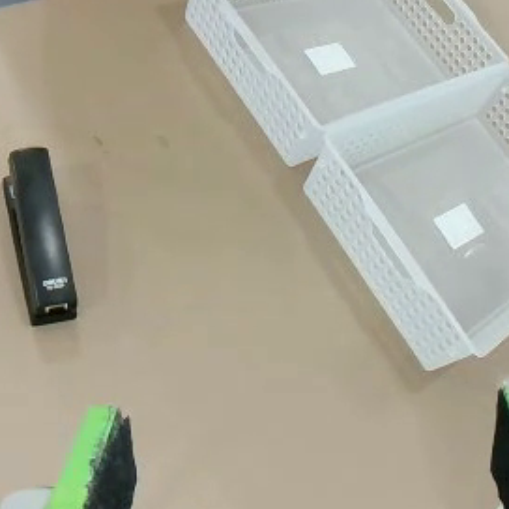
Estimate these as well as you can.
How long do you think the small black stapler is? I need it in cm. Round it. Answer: 12 cm.
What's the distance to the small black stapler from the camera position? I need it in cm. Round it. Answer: 43 cm.
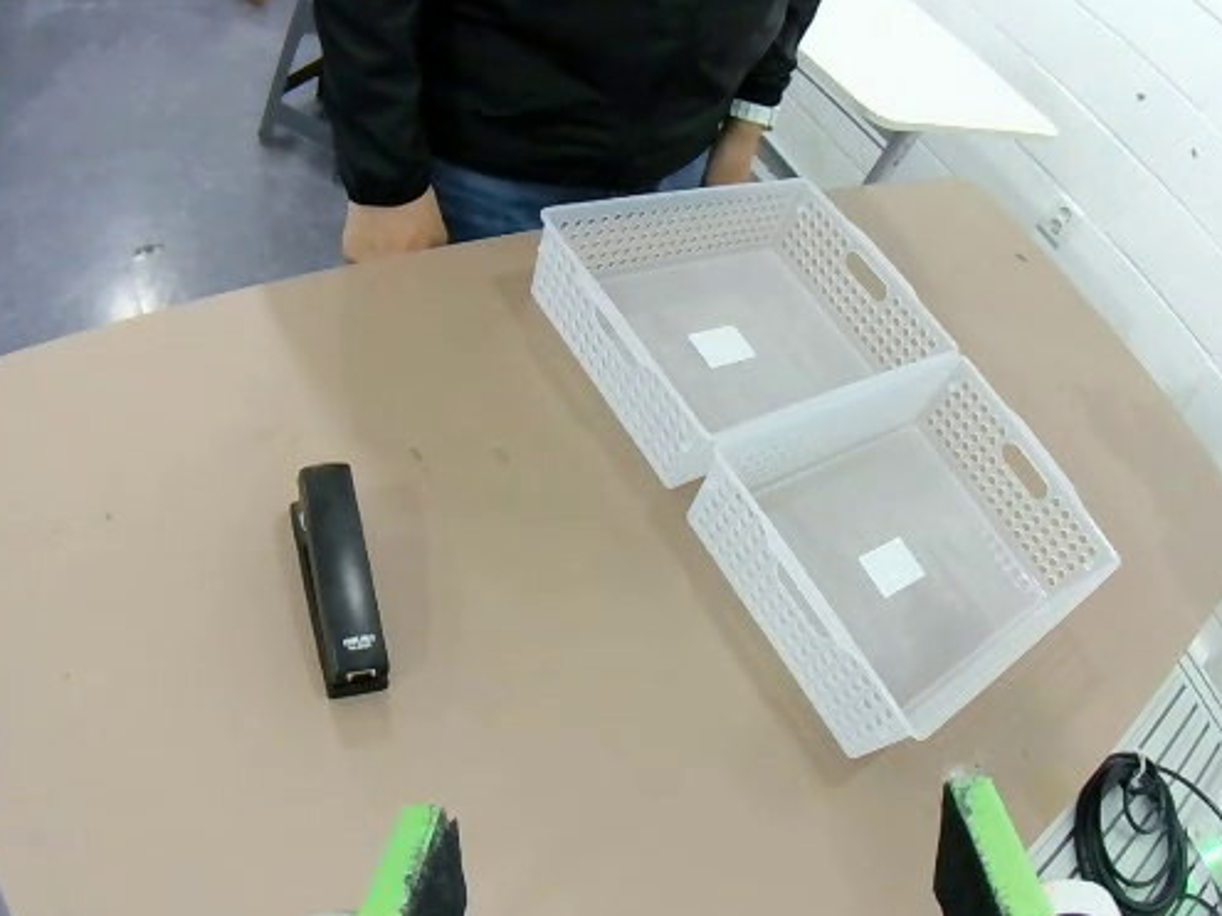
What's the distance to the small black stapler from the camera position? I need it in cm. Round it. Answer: 43 cm.
